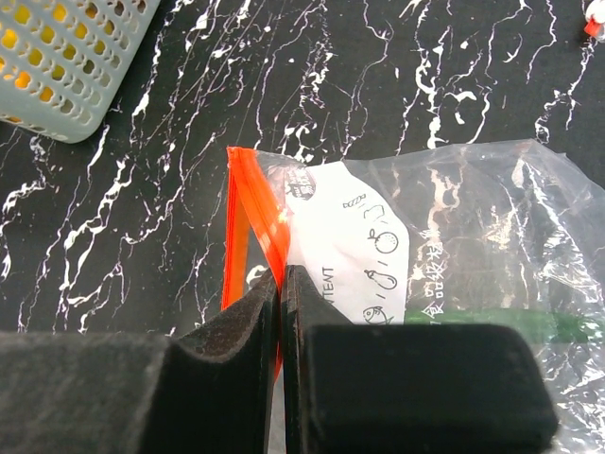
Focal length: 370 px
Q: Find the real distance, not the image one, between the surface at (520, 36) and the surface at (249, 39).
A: Around 248 millimeters.
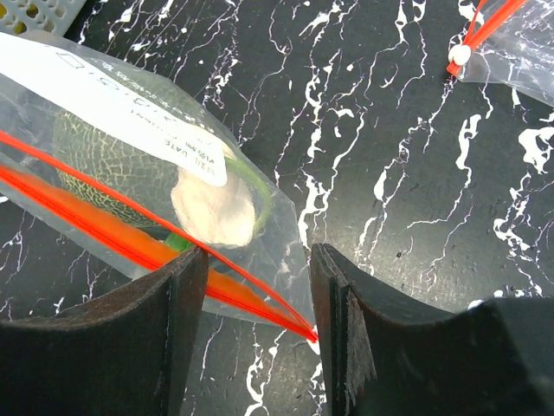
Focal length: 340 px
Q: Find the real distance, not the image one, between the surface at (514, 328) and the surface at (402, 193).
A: Around 274 millimeters.
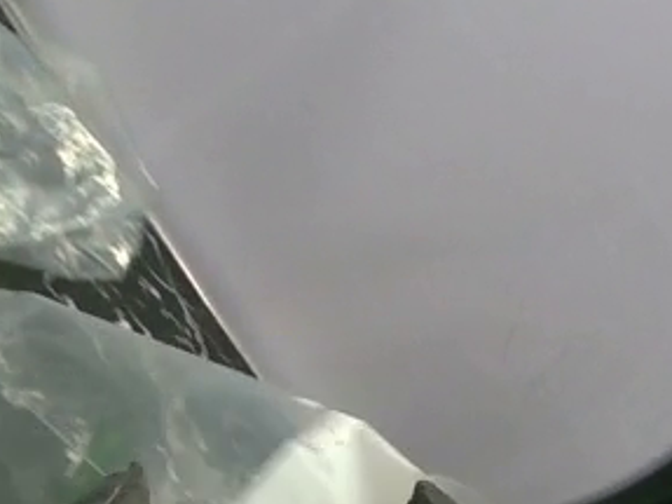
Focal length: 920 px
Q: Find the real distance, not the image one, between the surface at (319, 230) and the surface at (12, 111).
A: Around 291 millimeters.
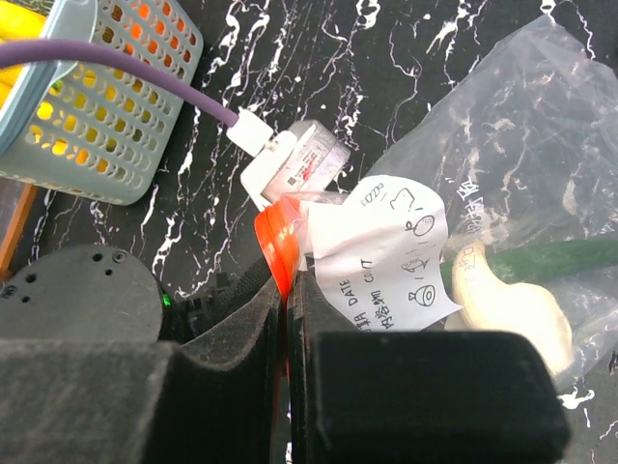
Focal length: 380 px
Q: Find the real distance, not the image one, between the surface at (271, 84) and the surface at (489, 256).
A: Around 279 millimeters.
